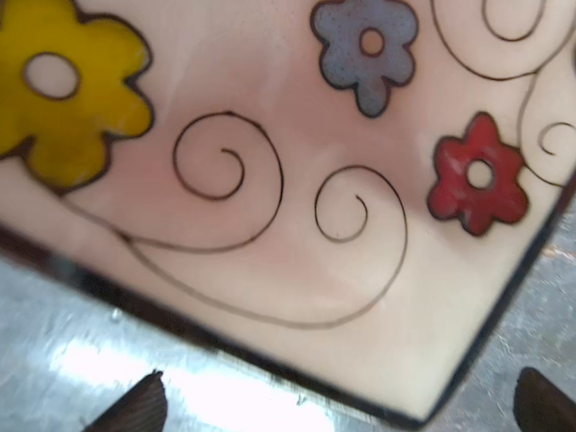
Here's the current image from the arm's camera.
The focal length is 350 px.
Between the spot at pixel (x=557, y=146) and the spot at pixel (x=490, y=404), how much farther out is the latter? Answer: ~58 millimetres
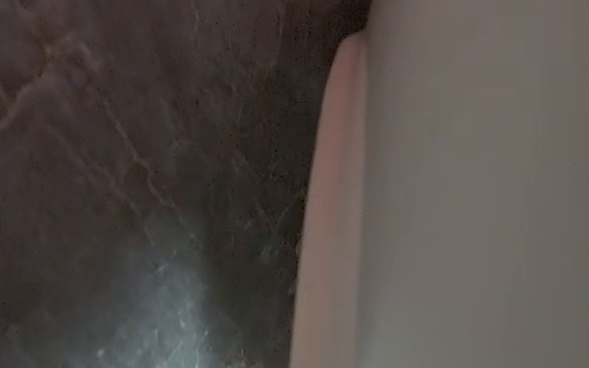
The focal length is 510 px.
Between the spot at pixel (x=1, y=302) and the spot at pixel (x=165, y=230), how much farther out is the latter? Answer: ~28 millimetres
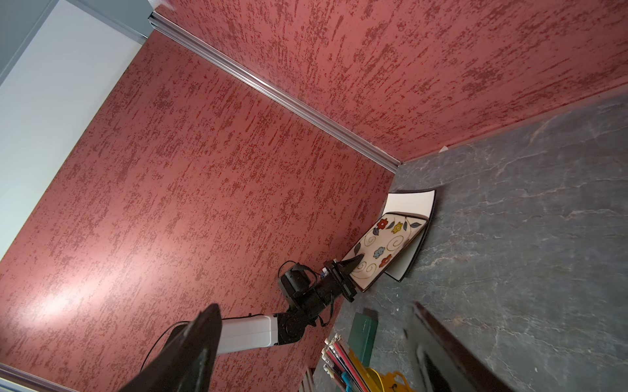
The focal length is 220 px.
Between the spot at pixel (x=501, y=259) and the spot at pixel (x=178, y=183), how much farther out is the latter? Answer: ~362 millimetres
